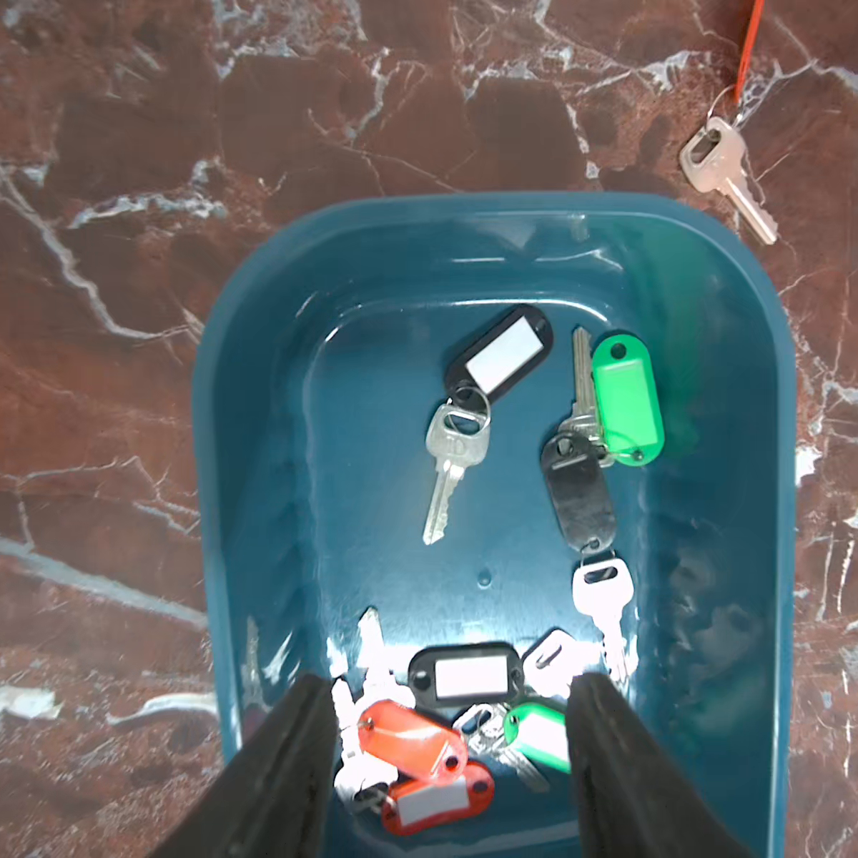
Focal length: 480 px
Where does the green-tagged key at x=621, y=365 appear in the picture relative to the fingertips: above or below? Above
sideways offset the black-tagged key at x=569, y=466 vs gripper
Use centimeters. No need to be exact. 5 centimeters to the right
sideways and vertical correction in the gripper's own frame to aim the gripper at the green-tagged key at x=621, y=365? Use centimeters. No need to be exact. 7 centimeters to the right / 2 centimeters up
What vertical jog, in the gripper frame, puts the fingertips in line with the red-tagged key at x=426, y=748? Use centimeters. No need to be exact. 11 centimeters down
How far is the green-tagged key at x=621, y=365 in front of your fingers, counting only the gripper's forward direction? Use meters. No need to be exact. 0.12 meters
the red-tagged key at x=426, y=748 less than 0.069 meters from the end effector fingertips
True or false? False
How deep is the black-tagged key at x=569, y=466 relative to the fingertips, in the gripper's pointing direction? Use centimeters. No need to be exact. 11 centimeters
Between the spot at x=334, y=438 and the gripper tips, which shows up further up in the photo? The spot at x=334, y=438
